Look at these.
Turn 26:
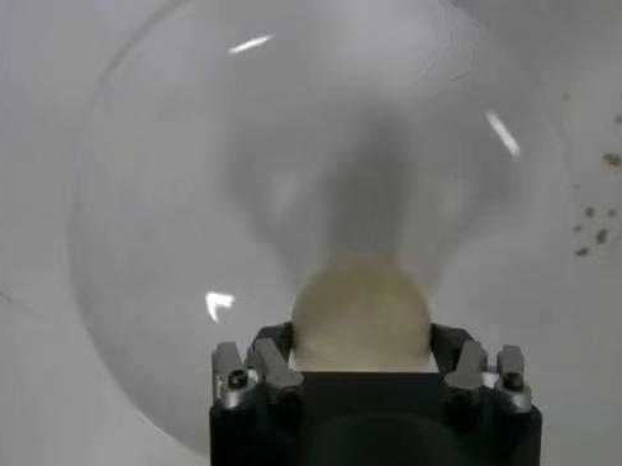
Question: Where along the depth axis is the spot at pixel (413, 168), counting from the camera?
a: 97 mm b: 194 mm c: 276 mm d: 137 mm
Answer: c

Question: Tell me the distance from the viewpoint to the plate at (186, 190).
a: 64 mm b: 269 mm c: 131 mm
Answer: b

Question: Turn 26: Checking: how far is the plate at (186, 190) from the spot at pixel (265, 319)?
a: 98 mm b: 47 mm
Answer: a

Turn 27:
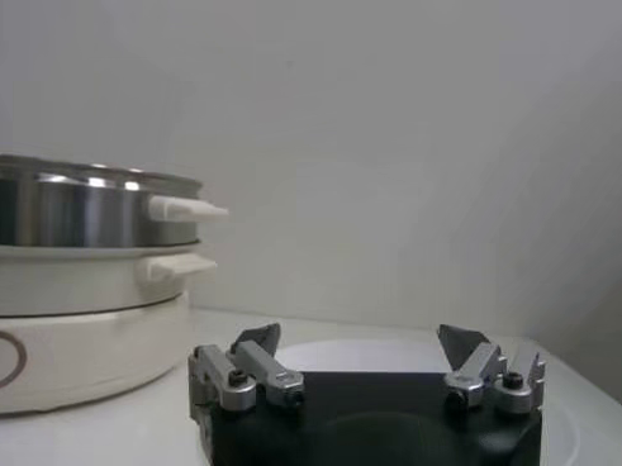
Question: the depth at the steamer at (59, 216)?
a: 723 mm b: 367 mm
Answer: b

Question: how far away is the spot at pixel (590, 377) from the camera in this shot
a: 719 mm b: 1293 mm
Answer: a

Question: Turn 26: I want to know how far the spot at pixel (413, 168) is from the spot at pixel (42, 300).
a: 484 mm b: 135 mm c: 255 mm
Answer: c

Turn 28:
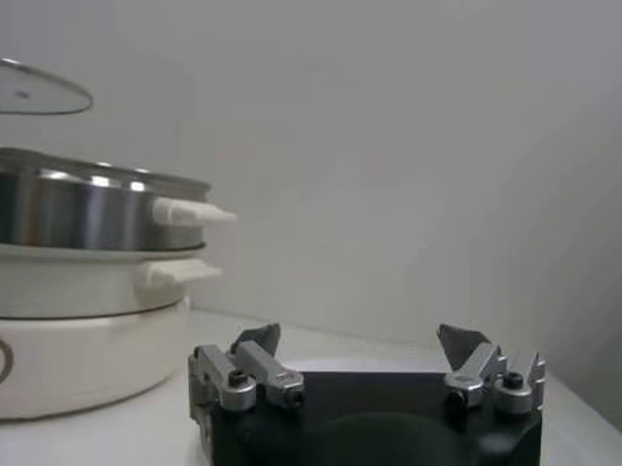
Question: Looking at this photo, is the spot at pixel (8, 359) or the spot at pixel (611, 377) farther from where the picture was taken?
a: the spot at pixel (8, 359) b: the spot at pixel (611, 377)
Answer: b

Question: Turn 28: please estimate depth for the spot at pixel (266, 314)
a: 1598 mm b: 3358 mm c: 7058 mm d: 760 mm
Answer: d

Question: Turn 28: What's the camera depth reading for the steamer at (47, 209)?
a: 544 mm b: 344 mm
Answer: b

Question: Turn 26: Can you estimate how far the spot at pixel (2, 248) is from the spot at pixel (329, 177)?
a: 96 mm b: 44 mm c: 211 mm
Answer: c

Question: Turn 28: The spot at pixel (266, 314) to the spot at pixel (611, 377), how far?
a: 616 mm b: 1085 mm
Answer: a

